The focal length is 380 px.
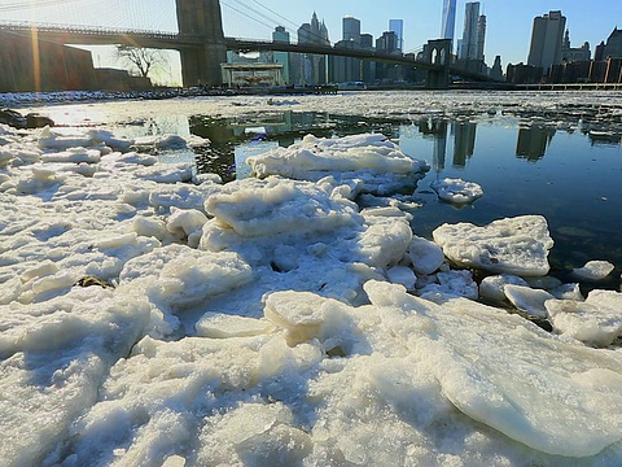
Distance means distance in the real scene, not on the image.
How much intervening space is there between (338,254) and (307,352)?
1387 millimetres

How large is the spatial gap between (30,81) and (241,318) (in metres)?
46.6

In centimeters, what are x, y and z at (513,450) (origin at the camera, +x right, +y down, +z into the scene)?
(63, 67, 112)

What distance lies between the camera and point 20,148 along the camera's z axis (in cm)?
749

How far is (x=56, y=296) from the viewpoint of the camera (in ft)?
7.27

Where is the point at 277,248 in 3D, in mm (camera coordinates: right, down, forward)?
(-251, 117, 2988)

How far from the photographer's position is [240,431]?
3.94 feet

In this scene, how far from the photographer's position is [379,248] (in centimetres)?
287

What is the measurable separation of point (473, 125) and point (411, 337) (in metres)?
11.8

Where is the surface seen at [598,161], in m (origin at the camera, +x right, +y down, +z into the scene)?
(5.15, -1.29, 6.41)

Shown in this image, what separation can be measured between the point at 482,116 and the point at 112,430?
16.4m

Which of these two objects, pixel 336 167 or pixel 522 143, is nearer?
pixel 336 167

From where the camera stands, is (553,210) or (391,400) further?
(553,210)

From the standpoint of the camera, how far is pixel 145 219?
335 centimetres

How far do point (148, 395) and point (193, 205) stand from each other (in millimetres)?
2921

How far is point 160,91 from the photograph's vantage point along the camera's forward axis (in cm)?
4245

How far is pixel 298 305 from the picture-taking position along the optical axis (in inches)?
72.4

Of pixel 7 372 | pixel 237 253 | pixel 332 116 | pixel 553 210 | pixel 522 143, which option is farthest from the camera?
pixel 332 116

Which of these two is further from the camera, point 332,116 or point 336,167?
point 332,116

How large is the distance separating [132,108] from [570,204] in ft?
78.3

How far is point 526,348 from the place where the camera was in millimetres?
1676

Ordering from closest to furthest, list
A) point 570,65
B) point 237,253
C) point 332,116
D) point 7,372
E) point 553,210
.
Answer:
1. point 7,372
2. point 237,253
3. point 553,210
4. point 332,116
5. point 570,65

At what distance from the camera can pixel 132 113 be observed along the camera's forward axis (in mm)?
18890
